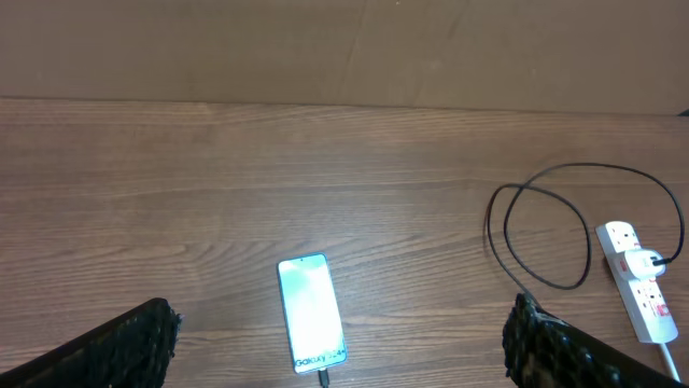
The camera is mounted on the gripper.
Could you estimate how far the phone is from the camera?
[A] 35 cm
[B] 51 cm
B

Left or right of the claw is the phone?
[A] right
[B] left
B

